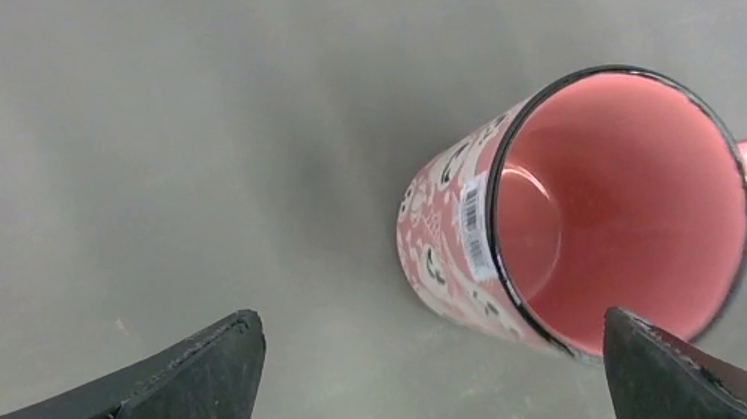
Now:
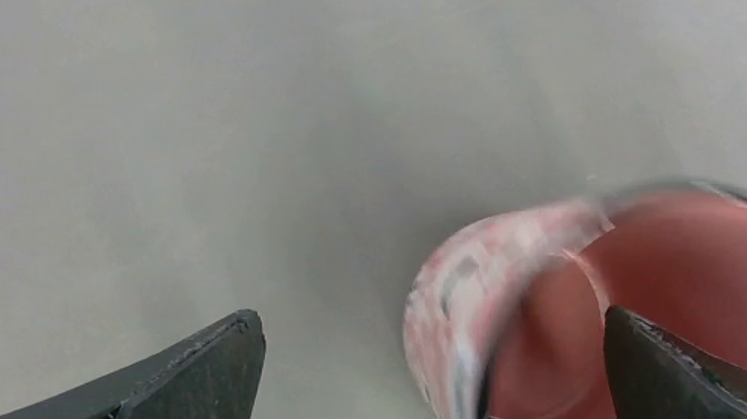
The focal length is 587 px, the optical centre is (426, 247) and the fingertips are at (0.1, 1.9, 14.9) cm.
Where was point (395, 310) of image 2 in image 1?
[385, 216]
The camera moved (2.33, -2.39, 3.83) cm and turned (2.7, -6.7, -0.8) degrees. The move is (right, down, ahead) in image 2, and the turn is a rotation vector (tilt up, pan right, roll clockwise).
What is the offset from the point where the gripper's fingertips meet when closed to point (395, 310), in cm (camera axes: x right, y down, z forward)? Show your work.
Same point in image 1: (385, 216)
Lens distortion: small
Corrected for the turn = (385, 216) rotated by (-2.7, 6.7, 0.8) degrees = (454, 244)
Disparity in y = 244 - 310 = -66 px
Pixels from centre = 244 - 247 = -3 px
Depth = (focal length * move down - pixels from centre * move ahead) / disparity = (587 * (-2.39) - (-3) * 3.83) / (-66) = (-1402.93 - (-11.49)) / (-66) = -1391.44 / (-66) = 21.1 cm
Right of the camera = (x - centre x) * depth / focal length = (395 - 426) * 21.1 / 587 = -1.1 cm
Down from the camera = (y - centre y) * depth / focal length = (310 - 247) * 21.1 / 587 = 2.3 cm
Offset = (right, down, depth) - fingertips = (-1.1, 2.3, 21.1) - (0.1, 1.9, 14.9) = (-1.2, 0.4, 6.2) cm
Between the fingers? no
